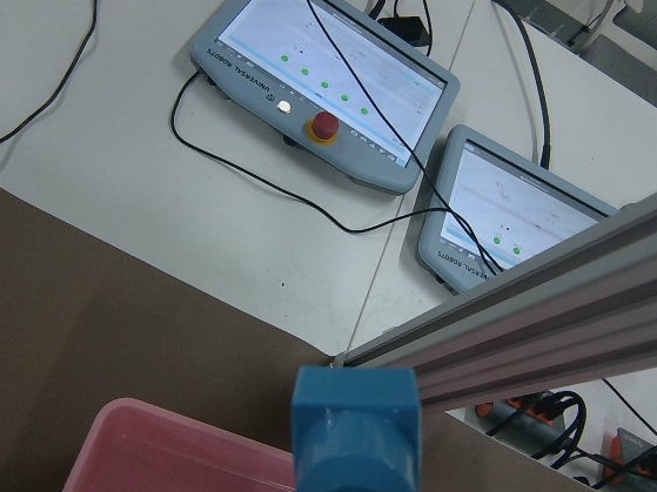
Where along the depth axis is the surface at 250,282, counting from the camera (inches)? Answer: 21.8
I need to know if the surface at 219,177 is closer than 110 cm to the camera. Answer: yes
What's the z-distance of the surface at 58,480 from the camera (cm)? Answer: 33.9
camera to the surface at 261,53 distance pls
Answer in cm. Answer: 63.3
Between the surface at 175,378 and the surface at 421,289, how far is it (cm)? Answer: 32.3
